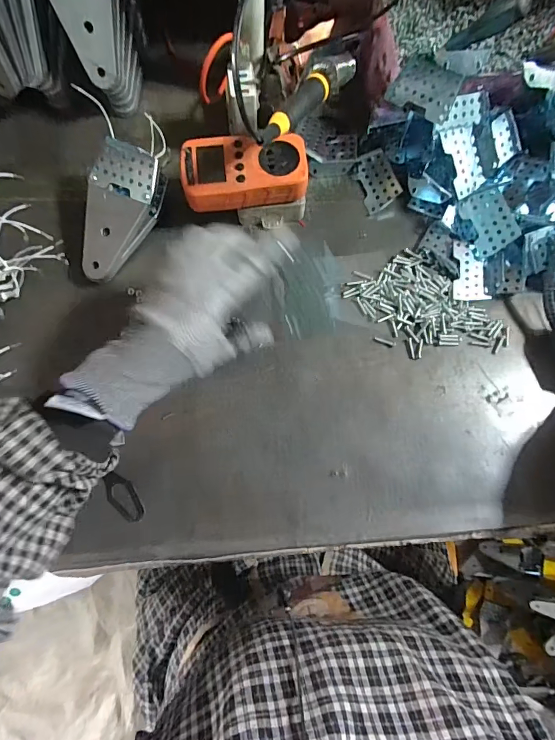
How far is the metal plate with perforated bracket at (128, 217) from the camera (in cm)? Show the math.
Edges: (138, 147), (93, 282)
Real span ≈ 15.2 cm
Apparent span = √((138 - 93)² + (282 - 147)²) = 142 px
Focal length ≈ 400 px
Depth = focal length × real span / apparent span = 400 × 15.2 / 142 = 42.8 cm
